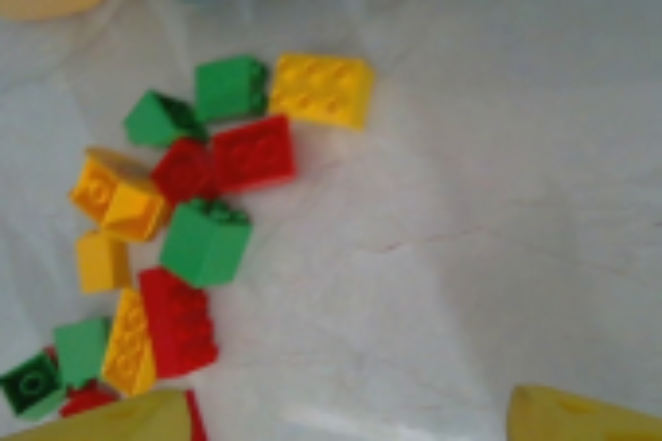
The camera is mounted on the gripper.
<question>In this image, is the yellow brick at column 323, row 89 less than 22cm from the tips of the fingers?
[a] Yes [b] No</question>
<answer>a</answer>
